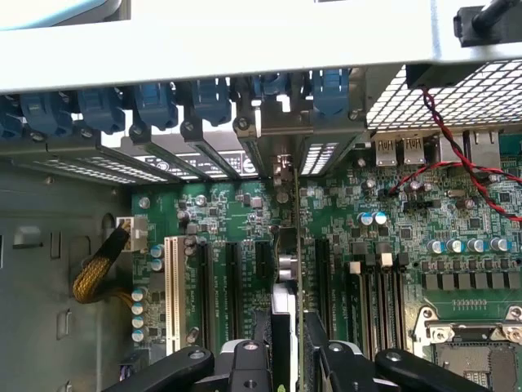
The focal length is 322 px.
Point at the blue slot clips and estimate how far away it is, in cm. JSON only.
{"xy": [212, 98], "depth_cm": 10.8}
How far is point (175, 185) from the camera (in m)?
0.233
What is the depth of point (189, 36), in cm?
7.9
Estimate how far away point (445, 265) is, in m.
0.214
